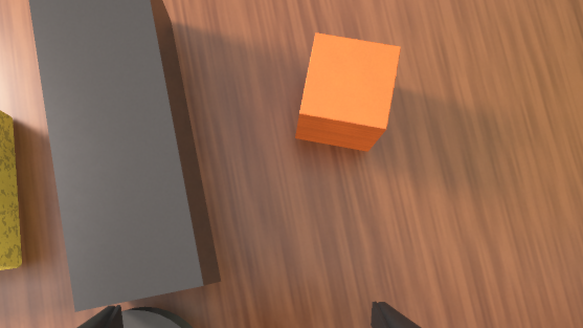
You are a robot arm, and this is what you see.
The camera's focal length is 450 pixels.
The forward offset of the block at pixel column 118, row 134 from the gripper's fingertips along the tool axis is 4 centimeters.
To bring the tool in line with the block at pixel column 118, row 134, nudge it left.
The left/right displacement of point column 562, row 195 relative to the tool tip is 16 centimeters to the right.
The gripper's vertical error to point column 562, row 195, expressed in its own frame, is 3 centimeters up.
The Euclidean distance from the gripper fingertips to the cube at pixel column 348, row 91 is 11 centimeters.
